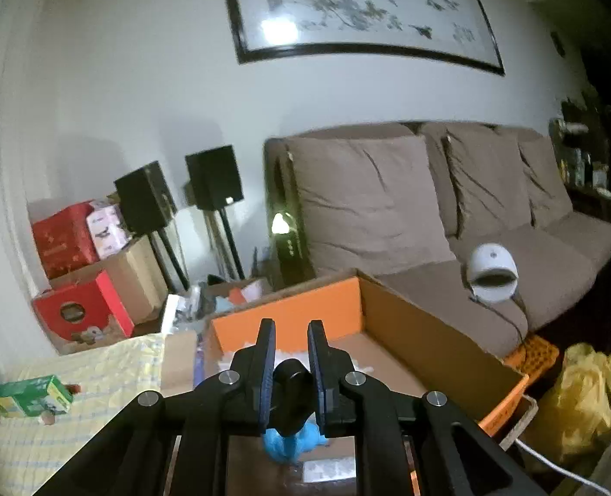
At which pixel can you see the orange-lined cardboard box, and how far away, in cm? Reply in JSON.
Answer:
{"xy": [436, 338], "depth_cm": 26.5}

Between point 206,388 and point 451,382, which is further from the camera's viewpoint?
point 451,382

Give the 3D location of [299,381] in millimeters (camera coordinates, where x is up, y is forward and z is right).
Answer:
(-49, 89, -2)

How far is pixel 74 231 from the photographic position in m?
0.62

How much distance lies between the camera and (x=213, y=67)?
91.1 cm

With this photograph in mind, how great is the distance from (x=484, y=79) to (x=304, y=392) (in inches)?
74.98

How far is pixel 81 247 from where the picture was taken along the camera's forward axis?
0.64 metres

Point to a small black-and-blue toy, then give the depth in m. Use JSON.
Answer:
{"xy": [293, 403], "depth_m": 0.088}

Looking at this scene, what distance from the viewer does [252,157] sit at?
1083 mm

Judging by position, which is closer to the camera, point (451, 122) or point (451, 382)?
point (451, 382)

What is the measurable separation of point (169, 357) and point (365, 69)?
1319 mm

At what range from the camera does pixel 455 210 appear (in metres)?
1.00

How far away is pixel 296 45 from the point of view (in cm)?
93.9

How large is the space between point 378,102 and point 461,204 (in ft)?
1.97

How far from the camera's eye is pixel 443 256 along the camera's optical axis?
0.88 metres

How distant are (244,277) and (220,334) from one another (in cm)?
78.3

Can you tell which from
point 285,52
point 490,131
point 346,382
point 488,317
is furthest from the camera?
point 490,131

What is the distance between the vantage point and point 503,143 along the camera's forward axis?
37.95 inches

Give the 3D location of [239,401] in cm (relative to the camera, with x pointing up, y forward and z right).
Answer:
(-4.4, 6.6, -1.8)
